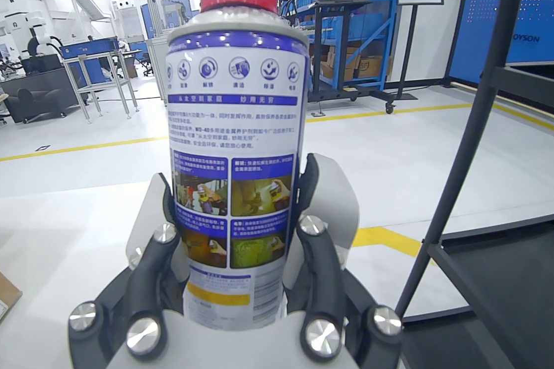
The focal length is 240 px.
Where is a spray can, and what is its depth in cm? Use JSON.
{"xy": [237, 64], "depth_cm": 7.8}
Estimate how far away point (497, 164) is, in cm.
128.0
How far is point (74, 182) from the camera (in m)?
1.841
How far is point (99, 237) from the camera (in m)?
0.308
